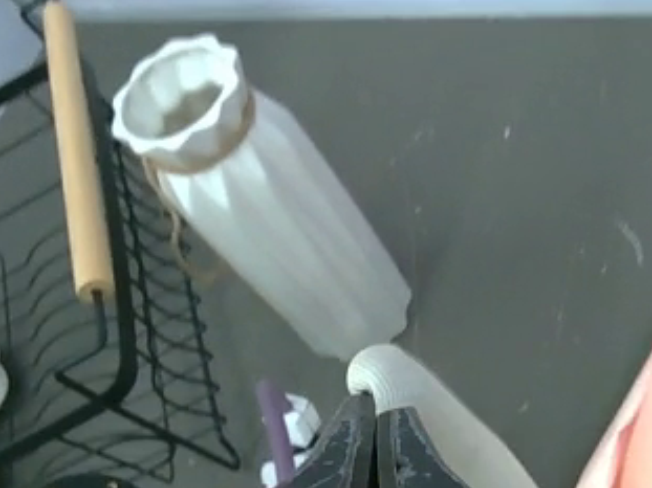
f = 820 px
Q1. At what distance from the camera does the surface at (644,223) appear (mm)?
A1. Around 534 mm.

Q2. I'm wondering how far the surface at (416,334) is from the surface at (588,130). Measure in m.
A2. I get 0.197 m.

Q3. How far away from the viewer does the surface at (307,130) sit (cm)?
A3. Approximately 70.9 cm.

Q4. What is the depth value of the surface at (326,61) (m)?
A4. Estimated at 0.745 m.

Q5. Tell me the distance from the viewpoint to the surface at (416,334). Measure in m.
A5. 0.560 m.

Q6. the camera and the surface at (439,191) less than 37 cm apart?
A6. No

